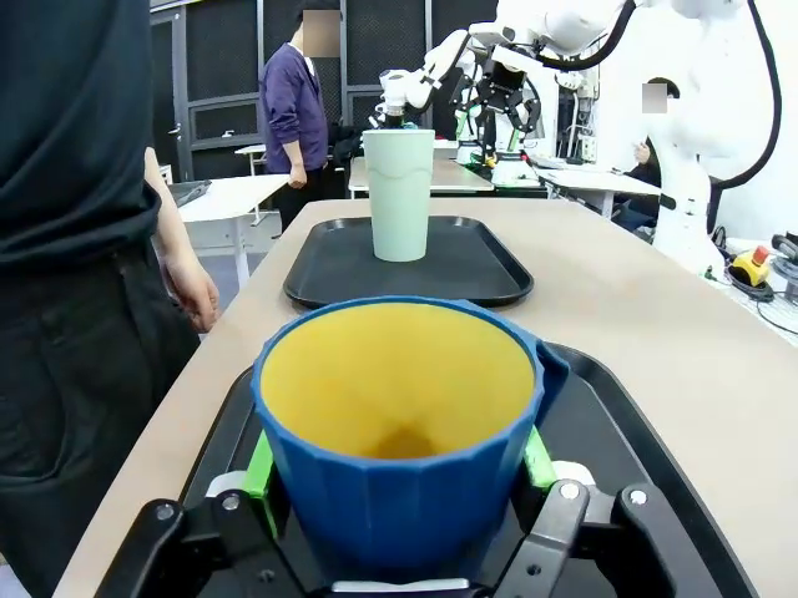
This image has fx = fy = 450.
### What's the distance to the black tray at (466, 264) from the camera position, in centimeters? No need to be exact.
~54 cm

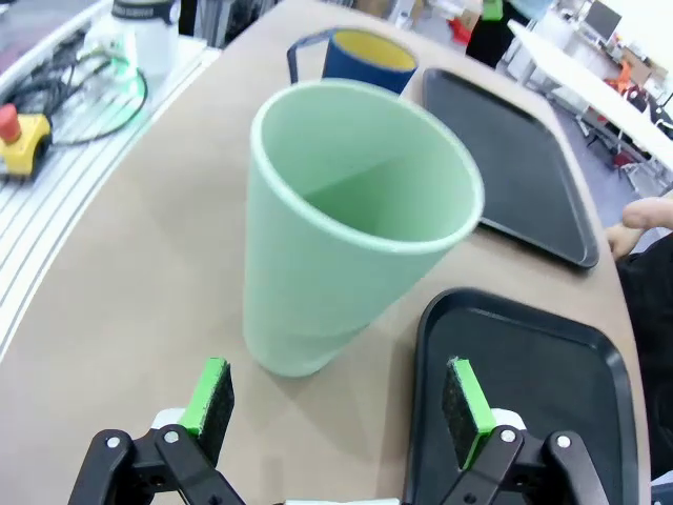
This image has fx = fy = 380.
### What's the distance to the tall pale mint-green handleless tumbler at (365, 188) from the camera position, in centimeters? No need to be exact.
~19 cm

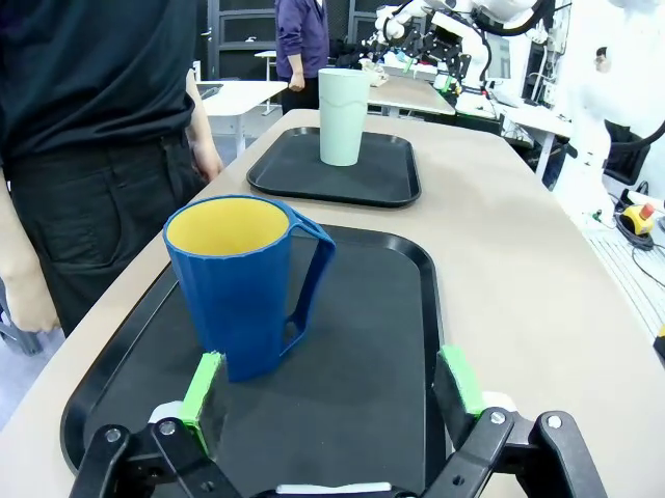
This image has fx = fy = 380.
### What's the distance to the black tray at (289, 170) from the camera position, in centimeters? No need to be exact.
~60 cm

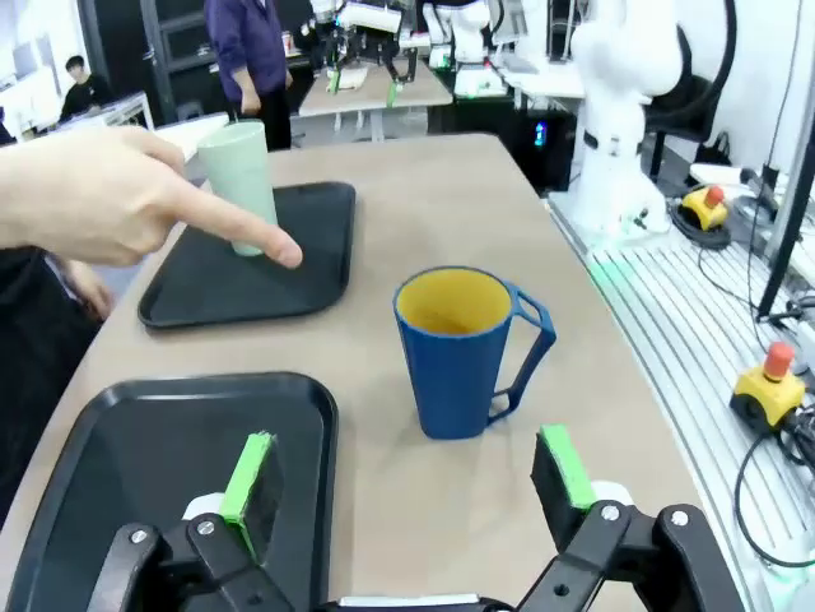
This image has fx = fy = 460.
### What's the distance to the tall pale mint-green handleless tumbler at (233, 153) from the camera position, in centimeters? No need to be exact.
~49 cm

